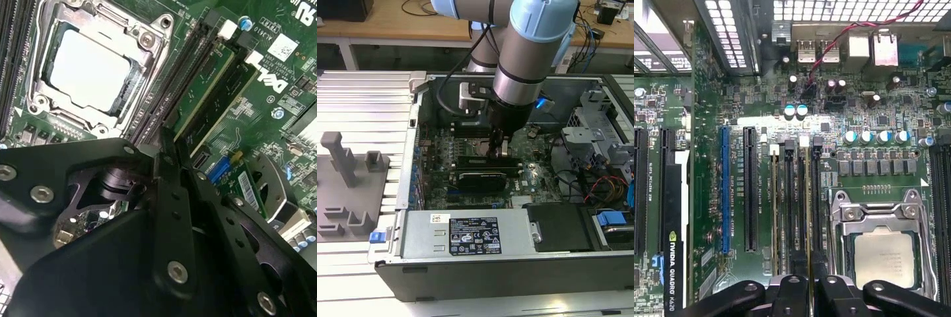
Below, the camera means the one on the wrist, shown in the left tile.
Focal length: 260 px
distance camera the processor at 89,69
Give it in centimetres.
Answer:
16.0 cm
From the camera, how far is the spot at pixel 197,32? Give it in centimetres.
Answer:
15.0 cm
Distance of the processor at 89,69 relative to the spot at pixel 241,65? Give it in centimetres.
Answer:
9.0 cm
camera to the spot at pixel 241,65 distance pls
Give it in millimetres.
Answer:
148 mm
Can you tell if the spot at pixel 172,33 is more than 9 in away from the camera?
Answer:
No
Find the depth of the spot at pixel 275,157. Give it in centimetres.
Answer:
19.7 cm
